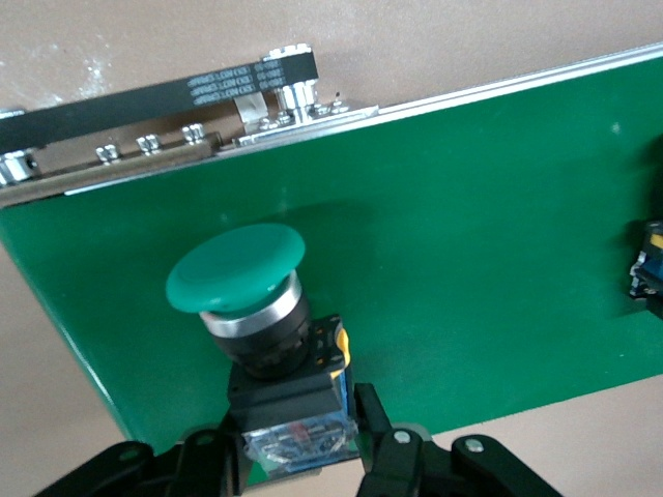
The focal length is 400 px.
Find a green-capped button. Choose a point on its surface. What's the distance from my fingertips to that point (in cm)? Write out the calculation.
Where the fingertips would meet: pixel (309, 404), depth ≈ 16.4 cm
Green-capped button: pixel (233, 269), depth ≈ 10.3 cm
Ahead = object depth − fingertip depth = 10.3 − 16.4 = -6.1 cm
Right of the fingertips ≈ -1.6 cm
Down from the fingertips ≈ -5.8 cm
Total distance = √(ahead² + right² + down²) = √((-6.1)² + (-1.6)² + (-5.8)²) = 8.6 cm
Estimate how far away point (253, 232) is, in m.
0.120
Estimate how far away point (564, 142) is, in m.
0.143
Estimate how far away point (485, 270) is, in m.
0.158
